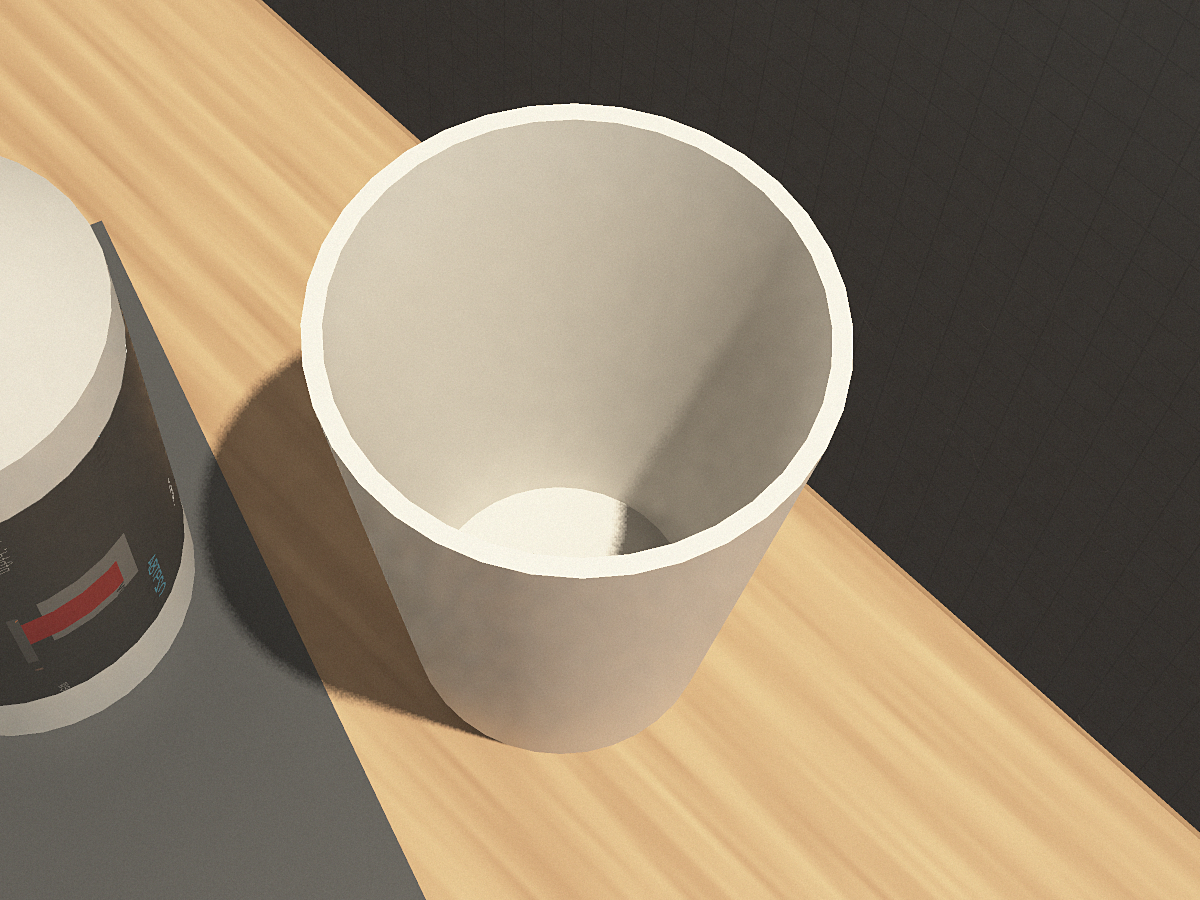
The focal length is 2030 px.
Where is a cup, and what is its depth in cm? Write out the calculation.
Pixel: (573, 403)
Endpoints: (482, 117), (707, 650)
Size in pixels = √((707 − 482)² + (650 − 117)²) = 579 px
Actual size ≈ 9.6 cm
Distance = focal length × actual size / size in pixels = 2030 × 9.6 / 579 = 33.7 cm
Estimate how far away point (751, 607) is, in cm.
38.2
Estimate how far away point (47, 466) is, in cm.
29.4
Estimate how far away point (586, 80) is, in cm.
71.3
